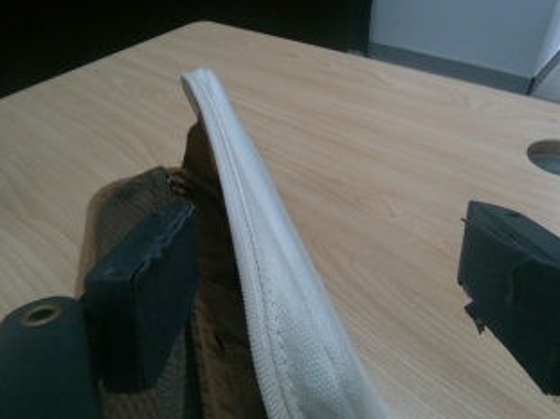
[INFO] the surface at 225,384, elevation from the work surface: 27 millimetres.
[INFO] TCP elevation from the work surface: 113 millimetres.
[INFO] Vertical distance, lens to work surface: 194 millimetres.
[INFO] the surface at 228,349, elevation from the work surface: 29 millimetres.
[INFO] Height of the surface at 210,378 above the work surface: 31 millimetres.
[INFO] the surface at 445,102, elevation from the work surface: 0 millimetres.
